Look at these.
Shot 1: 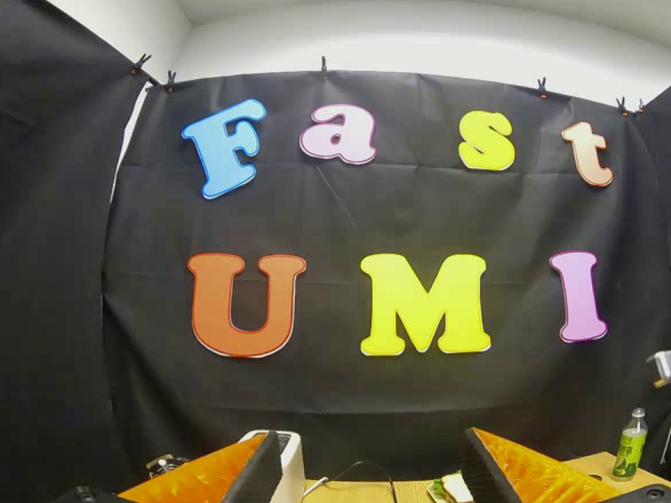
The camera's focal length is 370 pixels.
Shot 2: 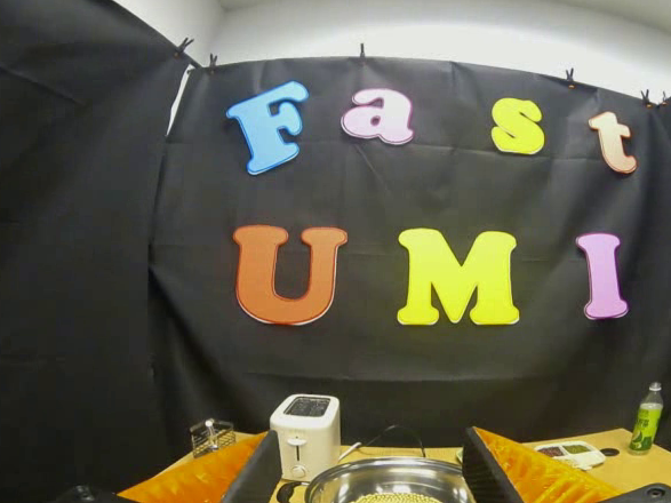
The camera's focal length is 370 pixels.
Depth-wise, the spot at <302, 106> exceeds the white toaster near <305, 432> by 564 mm.
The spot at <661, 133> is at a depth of 863 mm.
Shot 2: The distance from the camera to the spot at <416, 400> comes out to 836 mm.
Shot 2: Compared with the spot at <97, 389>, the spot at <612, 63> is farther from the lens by 278 mm.
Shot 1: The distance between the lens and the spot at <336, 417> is 790 mm.
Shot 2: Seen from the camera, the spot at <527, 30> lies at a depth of 1141 mm.
